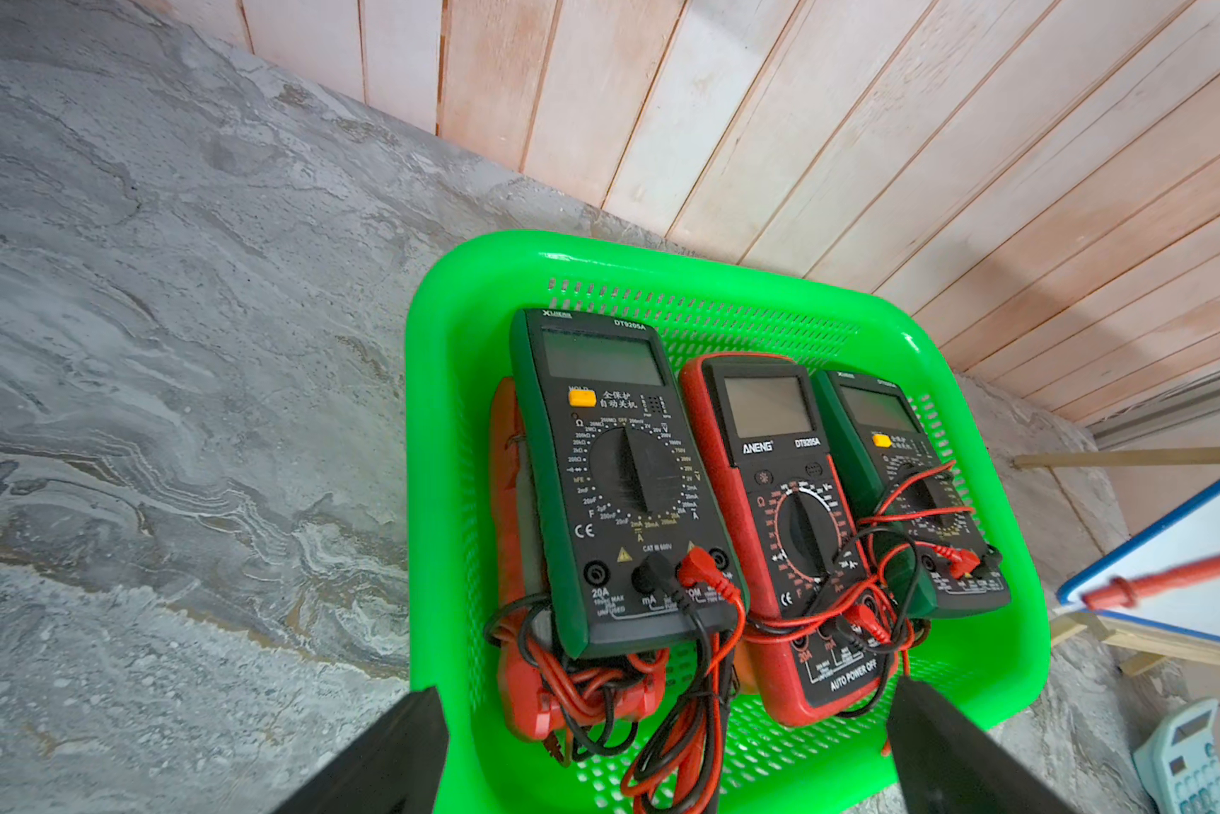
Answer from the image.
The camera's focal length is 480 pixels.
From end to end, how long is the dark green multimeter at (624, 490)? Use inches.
6.5
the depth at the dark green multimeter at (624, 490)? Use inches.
8.1
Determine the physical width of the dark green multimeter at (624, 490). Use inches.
3.0
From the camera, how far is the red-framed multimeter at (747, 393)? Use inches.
10.6
